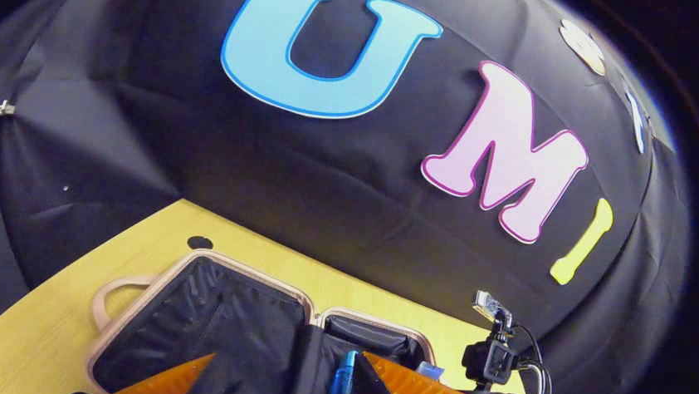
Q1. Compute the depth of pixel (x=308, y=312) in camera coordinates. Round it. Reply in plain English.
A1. The depth is 38 cm.

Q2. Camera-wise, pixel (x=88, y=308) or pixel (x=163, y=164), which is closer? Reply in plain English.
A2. Pixel (x=88, y=308) is nearer the lens.

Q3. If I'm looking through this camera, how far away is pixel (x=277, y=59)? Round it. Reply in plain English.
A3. That's 36 cm.

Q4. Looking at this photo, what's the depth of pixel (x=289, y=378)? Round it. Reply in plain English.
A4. Depth: 25 cm.

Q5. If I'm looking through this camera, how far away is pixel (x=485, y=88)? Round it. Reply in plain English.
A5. About 39 cm from the camera.

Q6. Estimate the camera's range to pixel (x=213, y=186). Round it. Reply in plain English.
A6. Roughly 55 cm.

